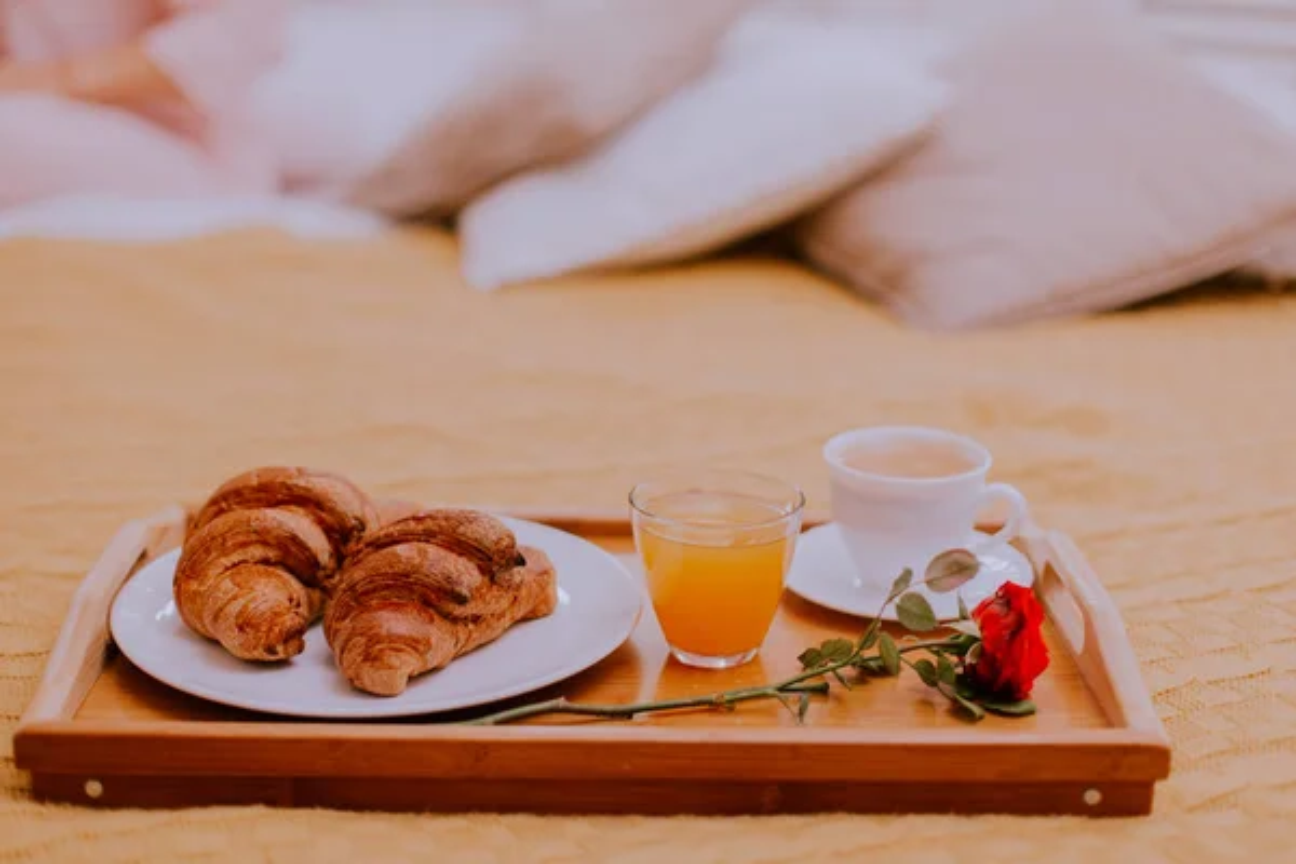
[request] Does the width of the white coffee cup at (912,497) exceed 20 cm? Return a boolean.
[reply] false
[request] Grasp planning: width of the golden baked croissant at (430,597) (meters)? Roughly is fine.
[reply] 0.07
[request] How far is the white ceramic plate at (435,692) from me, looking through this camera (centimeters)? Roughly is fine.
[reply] 107
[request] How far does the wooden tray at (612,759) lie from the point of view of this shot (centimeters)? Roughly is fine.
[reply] 102
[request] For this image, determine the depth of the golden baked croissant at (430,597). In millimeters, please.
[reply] 1080
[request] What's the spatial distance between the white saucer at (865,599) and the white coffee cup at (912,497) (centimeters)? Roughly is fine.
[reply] 6
